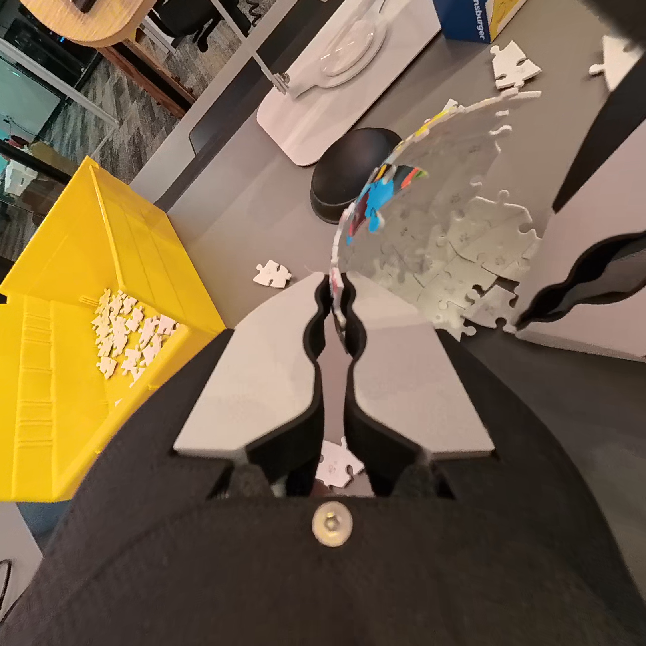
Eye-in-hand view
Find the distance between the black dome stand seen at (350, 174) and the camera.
around 25.0 cm

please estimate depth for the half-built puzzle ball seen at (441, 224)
around 17.2 cm

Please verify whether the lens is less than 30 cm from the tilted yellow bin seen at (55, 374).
nope

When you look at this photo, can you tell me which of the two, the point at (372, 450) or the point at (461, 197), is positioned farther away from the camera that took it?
the point at (461, 197)

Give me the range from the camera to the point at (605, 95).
around 16.9 cm

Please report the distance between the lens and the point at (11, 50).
around 262.9 cm

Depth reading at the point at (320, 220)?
around 27.4 cm

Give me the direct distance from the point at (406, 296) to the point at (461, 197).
around 6.0 cm

